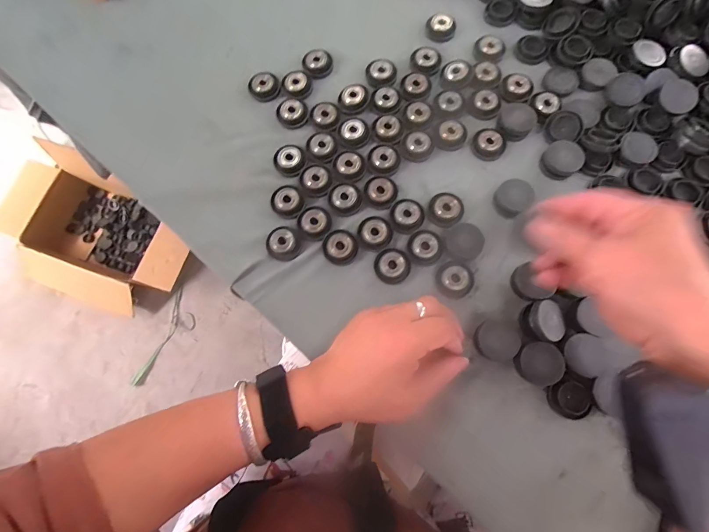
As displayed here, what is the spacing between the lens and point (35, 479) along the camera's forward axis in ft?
0.623

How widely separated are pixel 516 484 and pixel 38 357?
4.283ft

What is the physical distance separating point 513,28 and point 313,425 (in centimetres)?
43.2

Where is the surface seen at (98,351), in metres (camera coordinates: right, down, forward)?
(-0.758, 0.253, 1.004)

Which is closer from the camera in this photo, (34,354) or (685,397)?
(685,397)

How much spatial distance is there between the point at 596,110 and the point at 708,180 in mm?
117

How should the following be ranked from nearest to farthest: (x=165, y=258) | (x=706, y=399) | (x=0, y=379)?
1. (x=706, y=399)
2. (x=165, y=258)
3. (x=0, y=379)

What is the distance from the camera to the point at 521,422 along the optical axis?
267 millimetres

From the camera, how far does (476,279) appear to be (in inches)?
11.71

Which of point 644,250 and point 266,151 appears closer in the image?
point 644,250

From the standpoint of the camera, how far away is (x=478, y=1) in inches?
14.61

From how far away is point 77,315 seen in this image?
39.98 inches

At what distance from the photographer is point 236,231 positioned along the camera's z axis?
1.035 ft

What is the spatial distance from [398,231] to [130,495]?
0.860 feet

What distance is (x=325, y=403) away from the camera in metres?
0.232

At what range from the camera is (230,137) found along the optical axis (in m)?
0.349

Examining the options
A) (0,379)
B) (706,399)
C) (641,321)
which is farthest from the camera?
(0,379)

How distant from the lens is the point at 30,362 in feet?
3.334

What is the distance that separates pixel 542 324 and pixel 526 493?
0.418 feet

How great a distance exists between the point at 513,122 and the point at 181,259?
87.1cm

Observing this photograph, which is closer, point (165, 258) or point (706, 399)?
point (706, 399)

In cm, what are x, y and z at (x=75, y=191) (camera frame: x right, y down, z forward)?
(-85.4, -22.9, 103.7)

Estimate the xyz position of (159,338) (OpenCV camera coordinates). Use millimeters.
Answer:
(-558, 206, 968)
